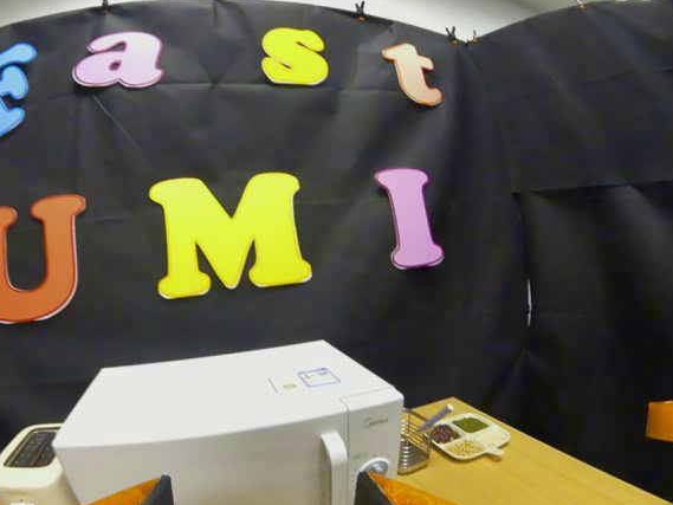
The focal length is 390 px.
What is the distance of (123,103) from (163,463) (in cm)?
82.3

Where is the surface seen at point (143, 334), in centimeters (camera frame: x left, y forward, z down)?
(39.3, 68.4, 18.2)

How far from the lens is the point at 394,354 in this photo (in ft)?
2.980

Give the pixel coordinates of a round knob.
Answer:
[377, 466]

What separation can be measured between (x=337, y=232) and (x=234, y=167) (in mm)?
294

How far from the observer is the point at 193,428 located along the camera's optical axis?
1.002 ft

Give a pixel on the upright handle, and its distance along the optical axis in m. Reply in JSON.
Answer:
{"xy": [332, 476], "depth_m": 0.333}

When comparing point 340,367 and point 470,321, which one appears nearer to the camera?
point 340,367

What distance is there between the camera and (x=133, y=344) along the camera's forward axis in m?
0.669

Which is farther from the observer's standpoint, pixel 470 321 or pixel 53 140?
pixel 470 321

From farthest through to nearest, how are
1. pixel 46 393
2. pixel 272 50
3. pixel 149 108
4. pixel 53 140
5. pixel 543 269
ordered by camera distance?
pixel 543 269 > pixel 272 50 > pixel 149 108 > pixel 53 140 > pixel 46 393

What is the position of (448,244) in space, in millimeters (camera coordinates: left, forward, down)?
(-303, 991, -33)

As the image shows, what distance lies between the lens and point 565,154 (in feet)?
3.054

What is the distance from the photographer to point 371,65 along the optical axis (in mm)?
992

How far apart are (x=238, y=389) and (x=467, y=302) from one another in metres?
0.758

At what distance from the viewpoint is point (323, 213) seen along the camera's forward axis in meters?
0.893

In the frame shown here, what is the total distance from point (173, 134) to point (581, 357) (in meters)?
1.258

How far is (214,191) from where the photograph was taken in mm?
791

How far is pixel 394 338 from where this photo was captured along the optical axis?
91.3 cm
